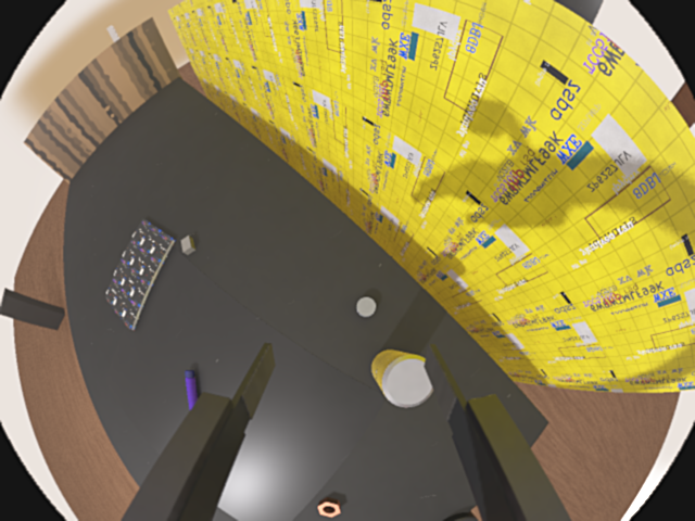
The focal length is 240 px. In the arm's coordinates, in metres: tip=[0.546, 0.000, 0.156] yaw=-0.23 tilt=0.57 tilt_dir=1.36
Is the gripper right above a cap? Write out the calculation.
Cap: pixel (366, 306)
Spot straight below the gripper: (351, 346)
Error right in the picture ≈ 0.021 m
Error up in the picture ≈ 0.058 m
Picture right, in the arm's axes = (cos(yaw), sin(yaw)) = (cos(-0.23), sin(-0.23)) = (0.974, -0.228)
Picture up, in the arm's axes = (-sin(yaw), cos(yaw)) = (0.228, 0.974)
Move = error right × picture right + error up × picture up = 0.021 × (0.974, -0.228) + 0.058 × (0.228, 0.974) = (0.034, 0.052) m
New position = tip + move = (0.546, 0.000) + (0.034, 0.052) = (0.580, 0.052) m
Distance to move = √(0.034² + 0.052²) = 0.062 m
Lined up (within 0.02 m)? 0.062 ≥ 0.02, so no
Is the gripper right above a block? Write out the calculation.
Block: pixel (188, 245)
Spot straight below the gripper: (351, 346)
Error right in the picture ≈ -0.307 m
Error up in the picture ≈ 0.157 m
Picture right, in the arm's axes = (cos(yaw), sin(yaw)) = (cos(-0.23), sin(-0.23)) = (0.974, -0.228)
Picture up, in the arm's axes = (-sin(yaw), cos(yaw)) = (0.228, 0.974)
Move = error right × picture right + error up × picture up = -0.307 × (0.974, -0.228) + 0.157 × (0.228, 0.974) = (-0.263, 0.223) m
New position = tip + move = (0.546, 0.000) + (-0.263, 0.223) = (0.283, 0.223) m
Distance to move = √((-0.263)² + 0.223²) = 0.345 m
Lined up (within 0.02 m)? 0.345 ≥ 0.02, so no
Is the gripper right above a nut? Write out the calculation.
Nut: pixel (329, 510)
Spot straight below the gripper: (351, 346)
Error right in the picture ≈ -0.031 m
Error up in the picture ≈ -0.297 m
Picture right, in the arm's axes = (cos(yaw), sin(yaw)) = (cos(-0.23), sin(-0.23)) = (0.974, -0.228)
Picture up, in the arm's axes = (-sin(yaw), cos(yaw)) = (0.228, 0.974)
Move = error right × picture right + error up × picture up = -0.031 × (0.974, -0.228) + (-0.297) × (0.228, 0.974) = (-0.098, -0.282) m
New position = tip + move = (0.546, 0.000) + (-0.098, -0.282) = (0.448, -0.282) m
Distance to move = √((-0.098)² + (-0.282)²) = 0.299 m
Lined up (within 0.02 m)? 0.299 ≥ 0.02, so no
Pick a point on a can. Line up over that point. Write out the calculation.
Can: pixel (402, 378)
Spot straight below the gripper: (351, 346)
Error right in the picture ≈ 0.048 m
Error up in the picture ≈ -0.027 m
Picture right, in the arm's axes = (cos(yaw), sin(yaw)) = (cos(-0.23), sin(-0.23)) = (0.974, -0.228)
Picture up, in the arm's axes = (-sin(yaw), cos(yaw)) = (0.228, 0.974)
Move = error right × picture right + error up × picture up = 0.048 × (0.974, -0.228) + (-0.027) × (0.228, 0.974) = (0.041, -0.037) m
New position = tip + move = (0.546, 0.000) + (0.041, -0.037) = (0.587, -0.037) m
Distance to move = √(0.041² + (-0.037)²) = 0.055 m
Already lined up (within 0.02 m)? 0.055 ≥ 0.02, so no
